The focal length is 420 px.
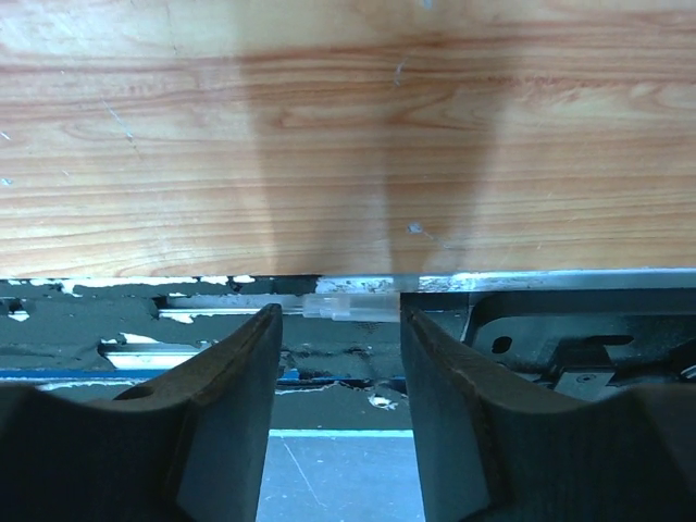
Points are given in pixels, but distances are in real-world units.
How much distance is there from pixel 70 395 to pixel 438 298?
6.95 inches

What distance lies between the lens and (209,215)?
0.389 feet

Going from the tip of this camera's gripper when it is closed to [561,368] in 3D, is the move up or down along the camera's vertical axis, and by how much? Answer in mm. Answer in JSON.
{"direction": "down", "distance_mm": 22}

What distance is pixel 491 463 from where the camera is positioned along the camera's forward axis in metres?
0.058

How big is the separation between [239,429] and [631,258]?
0.119m

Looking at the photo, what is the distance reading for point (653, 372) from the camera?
0.147 m

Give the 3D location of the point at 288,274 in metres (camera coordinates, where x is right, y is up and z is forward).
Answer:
(-0.018, -0.005, 0.136)

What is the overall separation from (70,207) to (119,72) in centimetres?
4.8

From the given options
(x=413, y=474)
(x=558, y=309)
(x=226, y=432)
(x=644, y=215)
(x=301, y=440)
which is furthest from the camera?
(x=413, y=474)

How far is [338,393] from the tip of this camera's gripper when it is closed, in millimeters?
54

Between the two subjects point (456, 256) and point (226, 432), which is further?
point (456, 256)

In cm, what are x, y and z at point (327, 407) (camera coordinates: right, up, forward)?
(-0.8, -6.9, 19.7)

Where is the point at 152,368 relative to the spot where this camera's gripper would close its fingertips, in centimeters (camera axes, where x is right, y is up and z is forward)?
(-7.8, -2.9, 3.6)

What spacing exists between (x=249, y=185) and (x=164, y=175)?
0.072 feet

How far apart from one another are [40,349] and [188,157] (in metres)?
0.132

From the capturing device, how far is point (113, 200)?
11.6 centimetres

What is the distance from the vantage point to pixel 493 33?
0.082 metres

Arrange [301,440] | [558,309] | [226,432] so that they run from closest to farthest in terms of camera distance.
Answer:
[226,432], [558,309], [301,440]

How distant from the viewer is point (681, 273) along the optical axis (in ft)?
0.428

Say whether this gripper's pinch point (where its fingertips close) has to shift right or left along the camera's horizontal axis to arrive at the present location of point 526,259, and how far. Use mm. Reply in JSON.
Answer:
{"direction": "right", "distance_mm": 61}

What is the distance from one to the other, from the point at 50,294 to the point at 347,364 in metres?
0.112

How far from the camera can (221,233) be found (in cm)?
12.3

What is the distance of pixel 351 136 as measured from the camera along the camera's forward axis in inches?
3.90

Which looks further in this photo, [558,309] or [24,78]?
[558,309]

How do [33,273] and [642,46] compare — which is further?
[33,273]

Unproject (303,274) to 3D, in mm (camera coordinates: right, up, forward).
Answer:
(-13, -5, 135)

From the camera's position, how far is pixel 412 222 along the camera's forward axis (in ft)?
0.386
